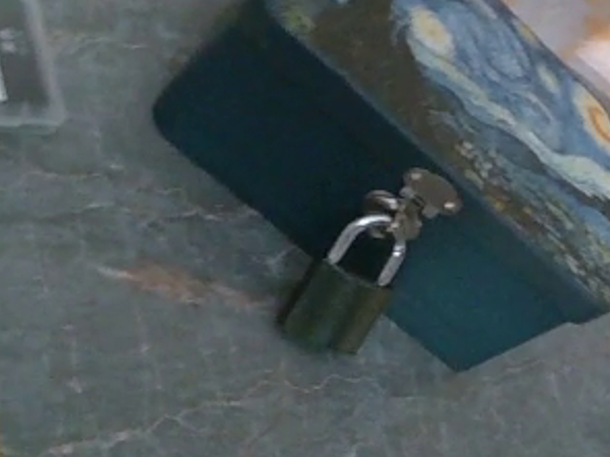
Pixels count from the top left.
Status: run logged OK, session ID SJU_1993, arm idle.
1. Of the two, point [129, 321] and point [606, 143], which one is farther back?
Point [606, 143] is further.
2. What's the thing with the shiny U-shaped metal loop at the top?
A padlock
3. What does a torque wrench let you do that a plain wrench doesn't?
It lets you tighten a fastener to a specific torque.
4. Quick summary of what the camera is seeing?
A dark blue-green box with a swirly painted lid and a padlock on its latch sits on a grey, marble-look surface.
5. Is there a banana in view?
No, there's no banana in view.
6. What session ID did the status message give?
The session ID is SJU_1993.
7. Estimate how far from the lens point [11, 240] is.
Close to 24.4 cm.
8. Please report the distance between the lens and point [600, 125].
Looks like 36.0 cm.
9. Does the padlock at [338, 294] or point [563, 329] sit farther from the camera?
Point [563, 329] is more distant.
